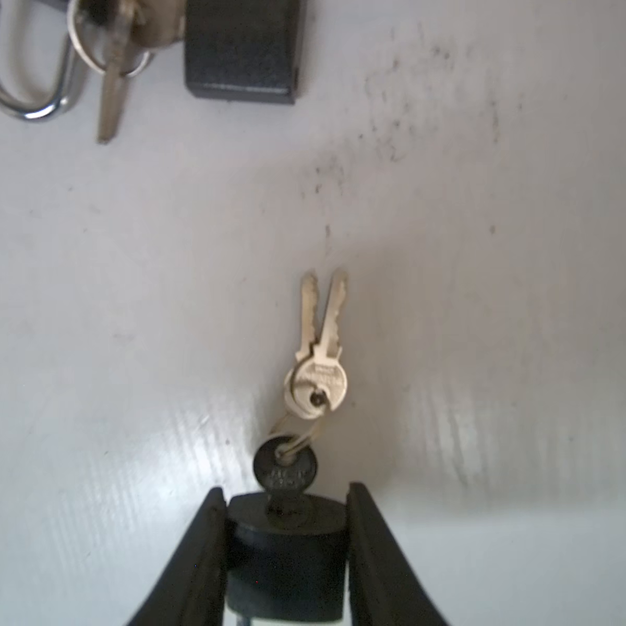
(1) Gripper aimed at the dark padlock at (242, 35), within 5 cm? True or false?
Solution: False.
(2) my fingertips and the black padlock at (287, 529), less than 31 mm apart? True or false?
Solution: True.
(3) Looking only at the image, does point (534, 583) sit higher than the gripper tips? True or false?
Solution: False.
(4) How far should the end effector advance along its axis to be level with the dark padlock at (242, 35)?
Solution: 4 cm.
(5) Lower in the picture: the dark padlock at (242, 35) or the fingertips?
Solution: The fingertips.
